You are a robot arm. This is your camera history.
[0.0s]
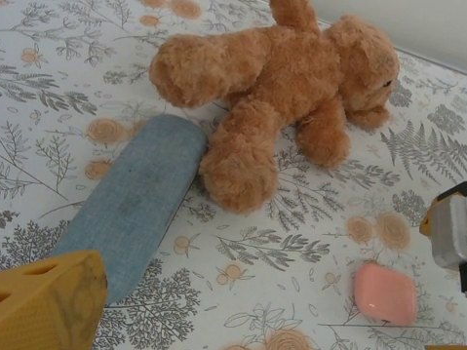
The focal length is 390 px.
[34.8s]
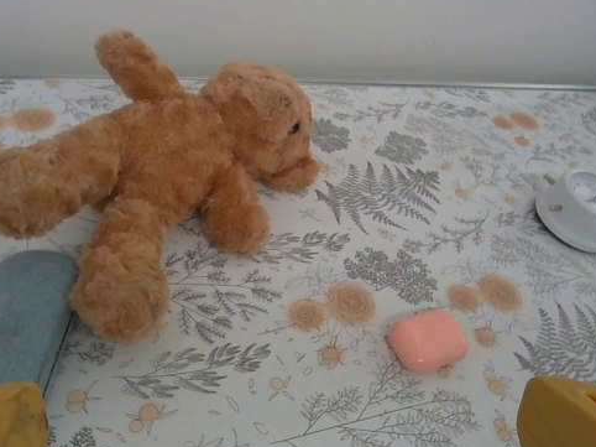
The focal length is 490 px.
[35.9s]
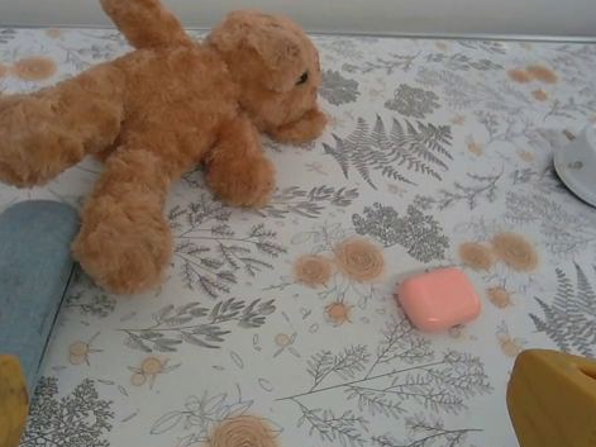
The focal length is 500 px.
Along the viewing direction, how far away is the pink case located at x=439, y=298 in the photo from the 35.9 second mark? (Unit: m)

0.366 m

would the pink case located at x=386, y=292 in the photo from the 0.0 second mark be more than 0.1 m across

No

